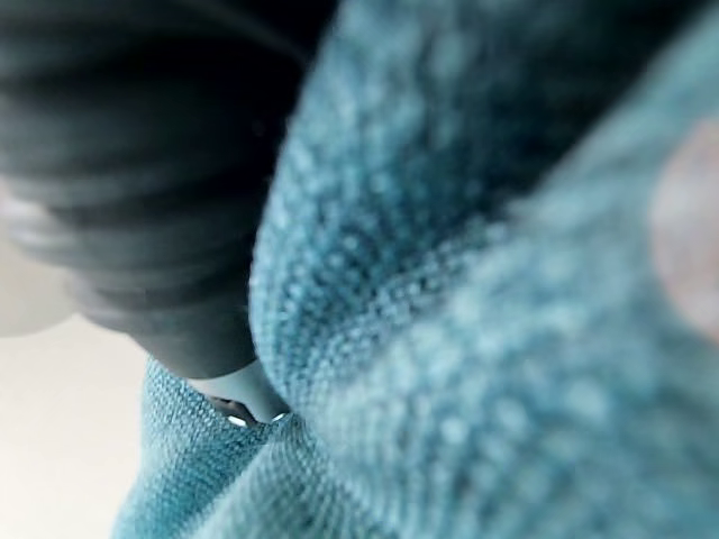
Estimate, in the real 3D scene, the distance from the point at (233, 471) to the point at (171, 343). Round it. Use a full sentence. Measured in 3D, the distance from the point at (233, 471) to the point at (171, 343) is 0.04 m.
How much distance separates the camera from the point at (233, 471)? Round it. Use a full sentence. The z-distance from the camera to the point at (233, 471) is 0.08 m.
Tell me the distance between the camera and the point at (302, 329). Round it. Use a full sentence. The distance from the camera to the point at (302, 329) is 0.06 m.
